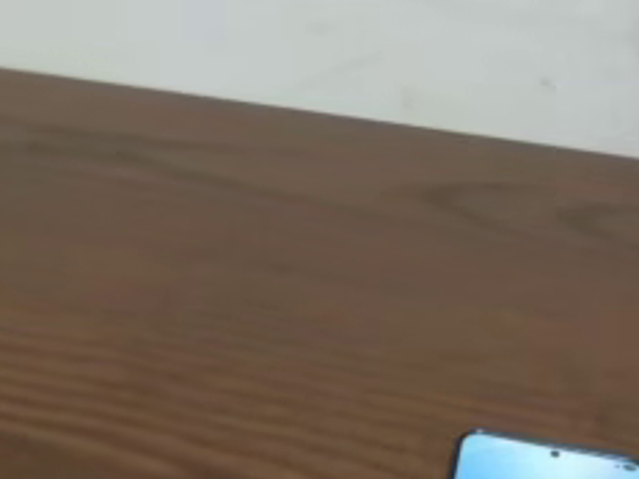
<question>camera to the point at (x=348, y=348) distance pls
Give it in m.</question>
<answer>about 0.401 metres</answer>
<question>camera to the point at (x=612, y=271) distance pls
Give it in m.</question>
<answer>about 0.471 metres</answer>
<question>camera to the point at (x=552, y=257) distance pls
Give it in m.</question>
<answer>about 0.480 metres</answer>
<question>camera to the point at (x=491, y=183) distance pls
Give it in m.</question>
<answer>about 0.552 metres</answer>
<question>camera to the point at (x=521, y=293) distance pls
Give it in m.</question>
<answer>about 0.448 metres</answer>
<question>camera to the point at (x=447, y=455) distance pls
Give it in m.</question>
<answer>about 0.346 metres</answer>
